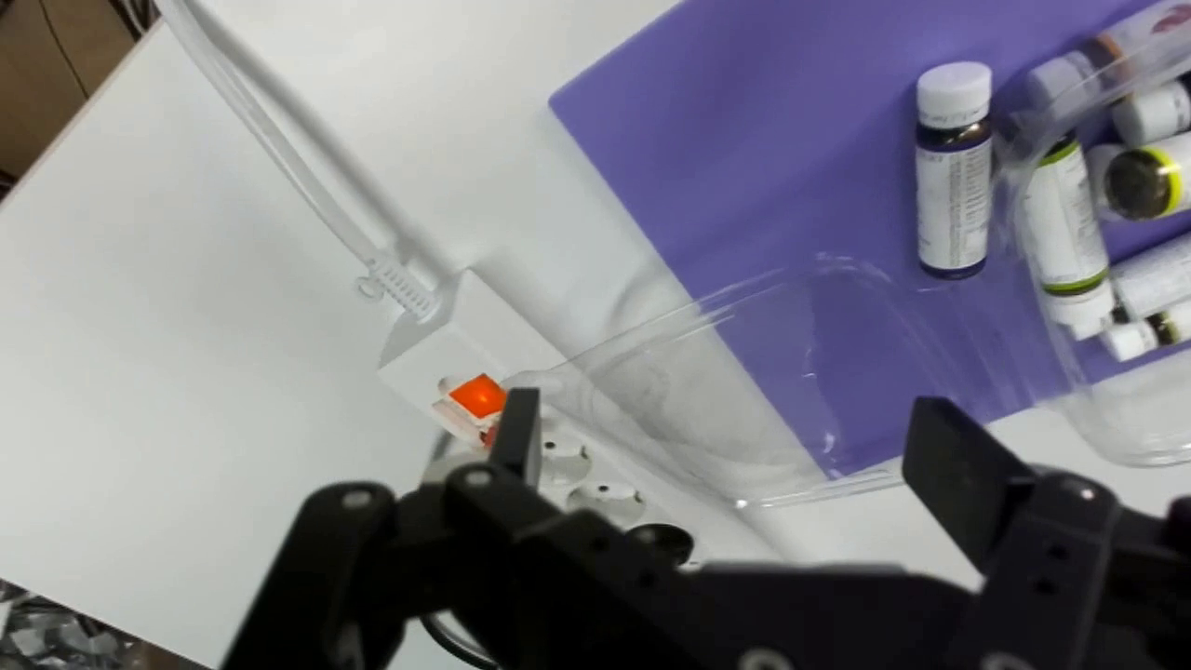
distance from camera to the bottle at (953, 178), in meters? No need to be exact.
0.25 meters or so.

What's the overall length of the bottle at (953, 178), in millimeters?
86 millimeters, roughly.

